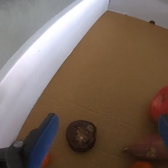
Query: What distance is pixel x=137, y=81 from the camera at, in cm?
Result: 23.2
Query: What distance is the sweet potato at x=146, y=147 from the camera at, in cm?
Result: 14.7
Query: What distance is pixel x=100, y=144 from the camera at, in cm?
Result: 17.8
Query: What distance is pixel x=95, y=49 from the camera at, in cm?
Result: 27.6
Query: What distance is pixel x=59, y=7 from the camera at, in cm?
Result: 149.0
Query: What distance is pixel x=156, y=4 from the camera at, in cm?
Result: 29.2
